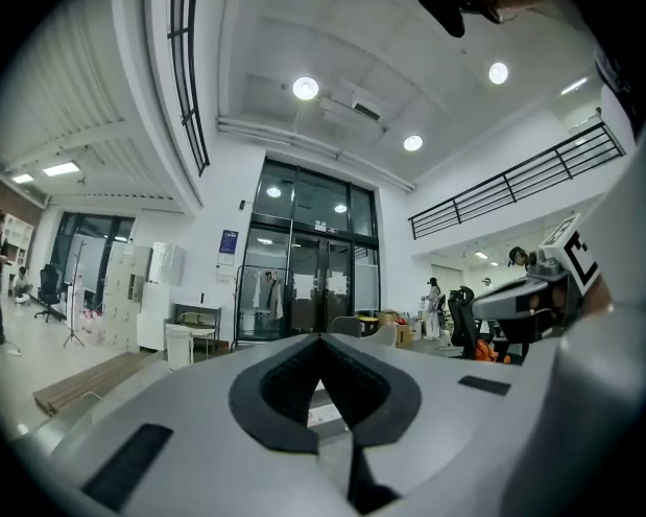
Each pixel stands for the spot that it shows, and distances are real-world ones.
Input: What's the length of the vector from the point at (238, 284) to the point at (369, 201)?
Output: 4.44 m
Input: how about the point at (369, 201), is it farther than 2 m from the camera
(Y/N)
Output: Y
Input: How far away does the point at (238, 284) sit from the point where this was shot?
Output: 2.67 m
